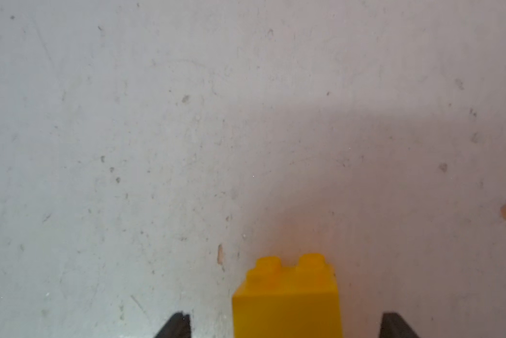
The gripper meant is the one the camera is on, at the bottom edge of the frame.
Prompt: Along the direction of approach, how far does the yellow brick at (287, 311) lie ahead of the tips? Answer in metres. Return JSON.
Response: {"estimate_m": 0.007}

